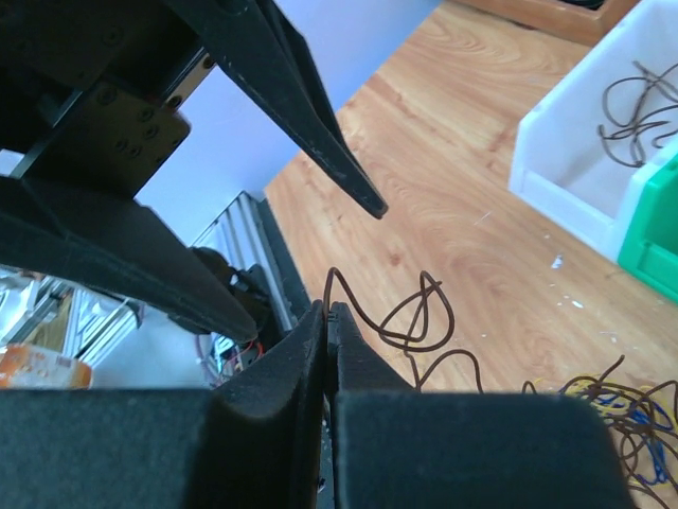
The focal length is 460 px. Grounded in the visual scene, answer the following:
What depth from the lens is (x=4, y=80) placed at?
131mm

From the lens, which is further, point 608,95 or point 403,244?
point 403,244

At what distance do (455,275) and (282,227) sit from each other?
324 mm

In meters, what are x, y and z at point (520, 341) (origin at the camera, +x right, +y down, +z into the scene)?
(0.148, 0.071, 0.365)

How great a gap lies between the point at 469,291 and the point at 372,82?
0.438 metres

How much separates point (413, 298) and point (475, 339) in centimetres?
8.4

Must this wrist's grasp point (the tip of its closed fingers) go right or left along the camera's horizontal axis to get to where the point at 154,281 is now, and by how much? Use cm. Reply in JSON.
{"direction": "left", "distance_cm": 5.6}

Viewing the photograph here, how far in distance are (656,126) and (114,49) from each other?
413mm

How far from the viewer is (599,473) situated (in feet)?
0.097

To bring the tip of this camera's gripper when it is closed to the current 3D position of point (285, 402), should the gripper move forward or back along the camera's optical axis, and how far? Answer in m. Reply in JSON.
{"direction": "back", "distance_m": 0.083}

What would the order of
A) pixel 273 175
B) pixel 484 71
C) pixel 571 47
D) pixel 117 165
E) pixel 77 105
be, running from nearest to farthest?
pixel 77 105 → pixel 117 165 → pixel 571 47 → pixel 484 71 → pixel 273 175

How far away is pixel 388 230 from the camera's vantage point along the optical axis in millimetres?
533

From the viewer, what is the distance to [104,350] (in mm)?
894

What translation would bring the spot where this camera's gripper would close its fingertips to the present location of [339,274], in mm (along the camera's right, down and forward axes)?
(4, 5, 399)

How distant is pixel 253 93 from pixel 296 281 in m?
0.499

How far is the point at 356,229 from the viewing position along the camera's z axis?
571mm

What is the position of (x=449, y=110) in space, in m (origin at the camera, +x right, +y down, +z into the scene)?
(0.139, -0.179, 0.563)

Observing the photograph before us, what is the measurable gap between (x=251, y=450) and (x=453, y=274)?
0.414 m

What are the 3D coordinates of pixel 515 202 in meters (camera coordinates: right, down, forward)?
(0.170, -0.051, 0.434)

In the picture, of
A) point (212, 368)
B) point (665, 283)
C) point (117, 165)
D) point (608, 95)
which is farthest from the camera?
point (212, 368)

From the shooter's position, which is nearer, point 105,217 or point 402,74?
point 105,217

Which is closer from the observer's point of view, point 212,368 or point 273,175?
point 212,368

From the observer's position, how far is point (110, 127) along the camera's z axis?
152mm

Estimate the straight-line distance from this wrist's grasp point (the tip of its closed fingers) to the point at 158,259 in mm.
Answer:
62

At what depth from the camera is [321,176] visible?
0.687m

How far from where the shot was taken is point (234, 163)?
2.622 ft

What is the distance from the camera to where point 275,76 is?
0.412 feet
